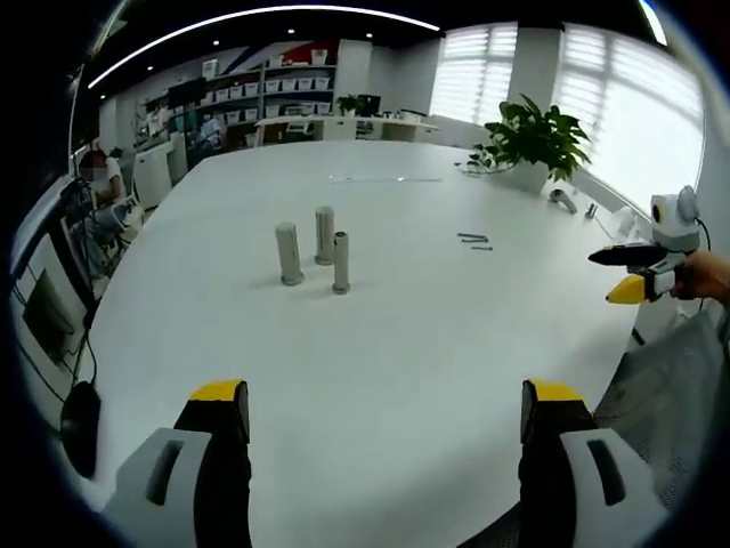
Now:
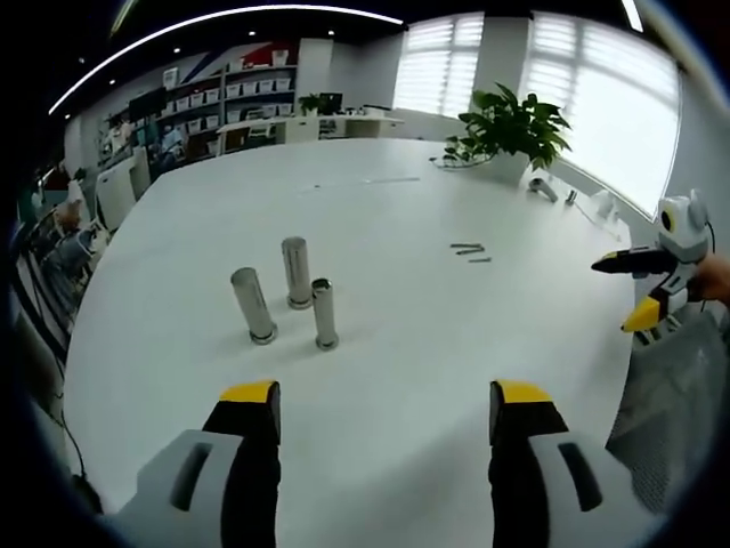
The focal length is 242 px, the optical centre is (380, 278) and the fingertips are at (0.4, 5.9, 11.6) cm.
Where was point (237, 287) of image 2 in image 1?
[280, 235]
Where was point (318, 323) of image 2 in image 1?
[336, 271]
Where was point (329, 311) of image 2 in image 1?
[345, 258]
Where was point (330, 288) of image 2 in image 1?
[348, 239]
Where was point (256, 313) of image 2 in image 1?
[289, 261]
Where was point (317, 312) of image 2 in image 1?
[336, 262]
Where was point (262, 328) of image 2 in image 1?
[292, 274]
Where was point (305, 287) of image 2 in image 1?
[329, 248]
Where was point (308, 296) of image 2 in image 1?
[331, 256]
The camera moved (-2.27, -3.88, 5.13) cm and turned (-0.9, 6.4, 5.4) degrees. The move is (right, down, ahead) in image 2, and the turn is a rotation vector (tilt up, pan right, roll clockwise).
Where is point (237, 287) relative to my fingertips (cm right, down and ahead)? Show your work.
In image 1: (280, 235)
Lens distortion: too large to triangulate
Depth by eye ≈ 13.8 cm
Right of the camera ≈ -9.3 cm
Down from the camera ≈ 0.6 cm
Offset = (right, down, depth) - fingertips = (-9.3, 0.6, 13.8) - (0.4, 5.9, 11.6) = (-9.7, -5.3, 2.2) cm
Between the fingers? no
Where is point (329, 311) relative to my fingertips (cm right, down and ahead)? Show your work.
In image 1: (345, 258)
Lens distortion: small
Corrected for the turn = (345, 258) rotated by (0.9, -6.4, -5.4) degrees = (315, 258)
Parallax in y = 258 - 311 = -53 px
Pixels from centre = 258 - 278 = -20 px
Depth = (focal length * move down - pixels from centre * move ahead) / parallax = (242 * (-3.88) - (-20) * 5.13) / (-53) = (-938.96 - (-102.6)) / (-53) = -836.36 / (-53) = 15.8 cm
Right of the camera ≈ -3.5 cm
Down from the camera ≈ 2.2 cm
Offset = (right, down, depth) - fingertips = (-3.5, 2.2, 15.8) - (0.4, 5.9, 11.6) = (-3.9, -3.7, 4.2) cm
Between the fingers? no
